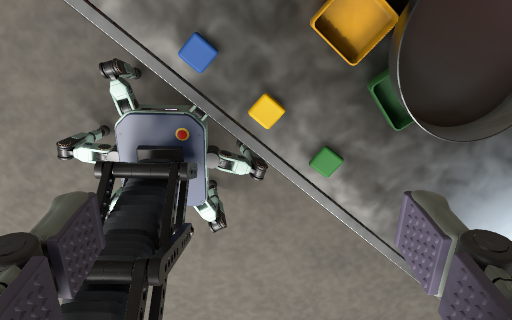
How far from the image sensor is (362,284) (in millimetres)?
2065

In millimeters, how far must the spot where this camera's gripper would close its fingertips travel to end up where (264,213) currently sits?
1719

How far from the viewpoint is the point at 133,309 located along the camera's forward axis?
26.07 inches

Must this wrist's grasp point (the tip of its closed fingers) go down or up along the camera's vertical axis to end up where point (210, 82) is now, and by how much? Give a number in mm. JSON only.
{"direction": "up", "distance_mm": 151}

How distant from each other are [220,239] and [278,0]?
146.9 cm

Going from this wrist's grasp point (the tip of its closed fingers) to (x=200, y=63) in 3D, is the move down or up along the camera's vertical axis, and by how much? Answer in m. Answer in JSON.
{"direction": "up", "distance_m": 0.176}

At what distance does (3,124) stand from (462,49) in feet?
5.57

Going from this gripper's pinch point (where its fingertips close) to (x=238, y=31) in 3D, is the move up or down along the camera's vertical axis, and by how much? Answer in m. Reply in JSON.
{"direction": "up", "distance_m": 0.226}

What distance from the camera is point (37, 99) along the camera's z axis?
155.7cm

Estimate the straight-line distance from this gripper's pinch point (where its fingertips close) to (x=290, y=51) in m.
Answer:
0.53

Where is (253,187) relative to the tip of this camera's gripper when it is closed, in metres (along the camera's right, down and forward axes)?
(-0.010, 0.107, 1.637)

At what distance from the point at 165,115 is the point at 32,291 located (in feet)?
4.09

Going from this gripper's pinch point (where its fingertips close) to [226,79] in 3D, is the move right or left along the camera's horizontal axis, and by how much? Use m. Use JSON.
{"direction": "left", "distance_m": 0.048}

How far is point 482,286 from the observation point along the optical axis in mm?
92

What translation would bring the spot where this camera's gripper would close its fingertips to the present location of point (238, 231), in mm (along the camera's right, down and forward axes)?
(-84, 331, 1743)

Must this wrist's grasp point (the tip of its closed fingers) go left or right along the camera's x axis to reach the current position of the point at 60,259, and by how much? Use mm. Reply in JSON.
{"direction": "left", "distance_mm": 54}

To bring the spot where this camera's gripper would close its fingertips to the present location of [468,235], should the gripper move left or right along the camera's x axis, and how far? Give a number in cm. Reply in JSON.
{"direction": "right", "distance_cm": 6.2}

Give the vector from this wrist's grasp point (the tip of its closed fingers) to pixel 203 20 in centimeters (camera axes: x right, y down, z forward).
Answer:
(-8.1, -24.0, 46.4)

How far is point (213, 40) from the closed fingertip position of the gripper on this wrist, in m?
0.53

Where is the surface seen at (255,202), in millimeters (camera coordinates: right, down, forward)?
(-2, 201, 1812)
